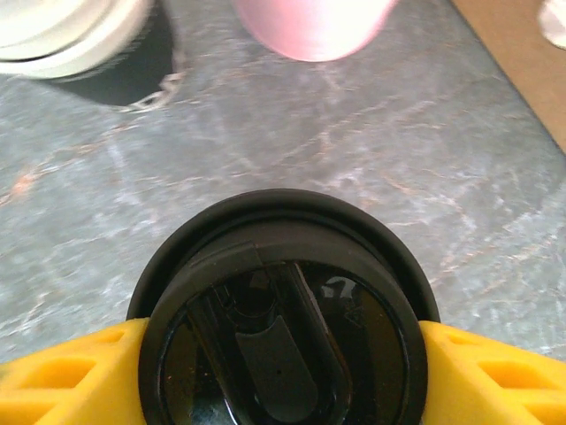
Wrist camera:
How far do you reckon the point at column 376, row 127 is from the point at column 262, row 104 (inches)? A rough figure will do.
3in
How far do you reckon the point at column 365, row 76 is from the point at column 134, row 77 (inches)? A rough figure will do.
6in
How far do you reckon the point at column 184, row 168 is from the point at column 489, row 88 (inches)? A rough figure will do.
8in
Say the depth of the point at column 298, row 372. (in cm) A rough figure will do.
8cm
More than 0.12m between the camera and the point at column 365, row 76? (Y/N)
Y
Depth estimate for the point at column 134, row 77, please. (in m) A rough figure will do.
0.16m
